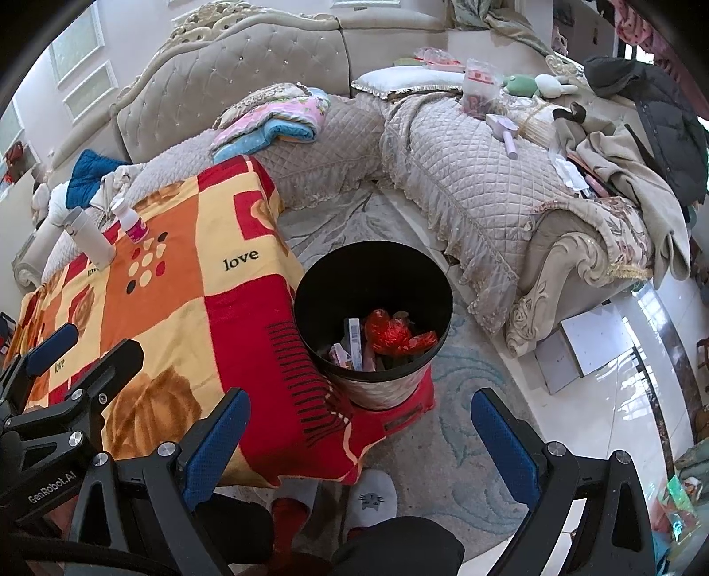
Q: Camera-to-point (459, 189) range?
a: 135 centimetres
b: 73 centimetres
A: b
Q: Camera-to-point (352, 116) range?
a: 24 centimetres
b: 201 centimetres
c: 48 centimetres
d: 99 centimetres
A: d
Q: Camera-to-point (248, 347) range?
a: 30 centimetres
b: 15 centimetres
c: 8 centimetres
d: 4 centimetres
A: a
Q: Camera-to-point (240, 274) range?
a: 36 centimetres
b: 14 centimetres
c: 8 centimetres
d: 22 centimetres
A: a
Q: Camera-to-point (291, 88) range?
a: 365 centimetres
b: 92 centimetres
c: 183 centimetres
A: b
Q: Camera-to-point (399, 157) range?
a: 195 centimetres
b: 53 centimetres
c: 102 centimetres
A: c
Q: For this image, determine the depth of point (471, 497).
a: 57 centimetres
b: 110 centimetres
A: a
